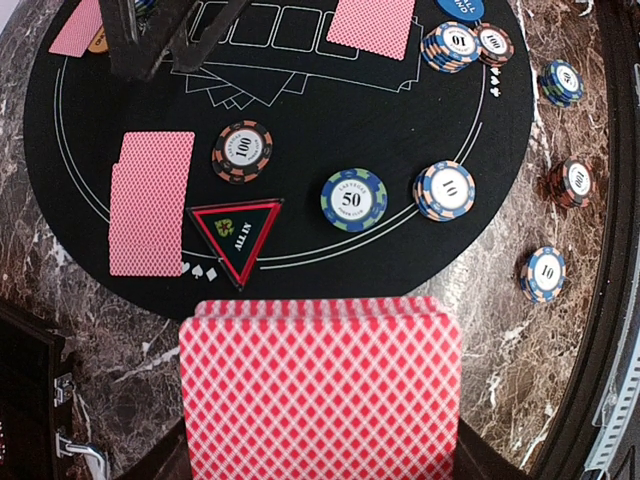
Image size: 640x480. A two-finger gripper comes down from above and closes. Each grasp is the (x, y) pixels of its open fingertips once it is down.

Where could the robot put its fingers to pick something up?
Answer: [[422, 155], [458, 231]]

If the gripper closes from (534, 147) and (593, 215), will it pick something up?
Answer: Yes

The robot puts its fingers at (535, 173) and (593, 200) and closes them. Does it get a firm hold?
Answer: Yes

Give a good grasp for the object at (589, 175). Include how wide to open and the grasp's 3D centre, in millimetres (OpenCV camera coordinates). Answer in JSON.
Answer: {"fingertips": [[555, 147], [575, 221]], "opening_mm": 64, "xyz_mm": [213, -48, 230]}

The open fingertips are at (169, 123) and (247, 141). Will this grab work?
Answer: No

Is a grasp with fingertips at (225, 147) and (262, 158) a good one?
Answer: No

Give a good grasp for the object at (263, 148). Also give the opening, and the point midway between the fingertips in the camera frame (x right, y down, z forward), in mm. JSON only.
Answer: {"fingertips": [[204, 183], [281, 128]], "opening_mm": 68, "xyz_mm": [-48, -61, 235]}

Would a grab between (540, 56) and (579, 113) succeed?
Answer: Yes

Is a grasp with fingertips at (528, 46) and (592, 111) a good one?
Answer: Yes

